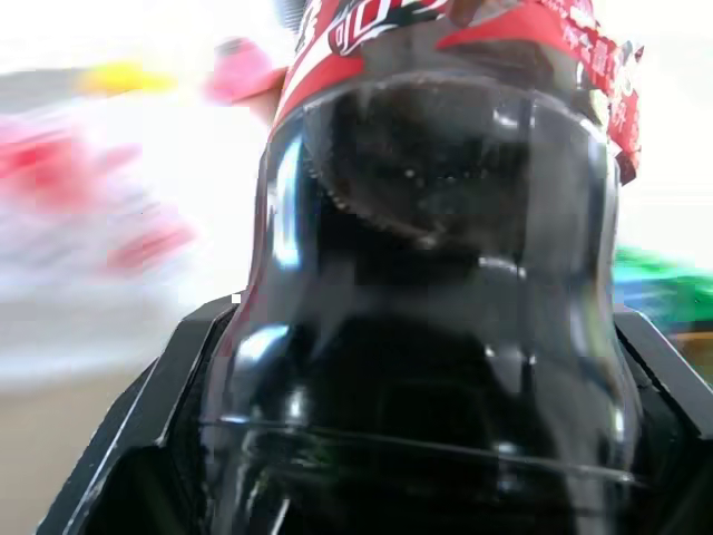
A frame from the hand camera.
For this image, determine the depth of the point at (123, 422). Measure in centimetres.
6.0 centimetres
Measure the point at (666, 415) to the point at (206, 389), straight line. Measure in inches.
2.6 inches
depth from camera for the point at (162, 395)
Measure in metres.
0.063 metres
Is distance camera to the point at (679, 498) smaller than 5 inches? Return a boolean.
true
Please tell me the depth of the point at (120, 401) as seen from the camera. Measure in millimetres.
62 millimetres
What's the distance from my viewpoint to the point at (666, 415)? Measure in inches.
2.4 inches
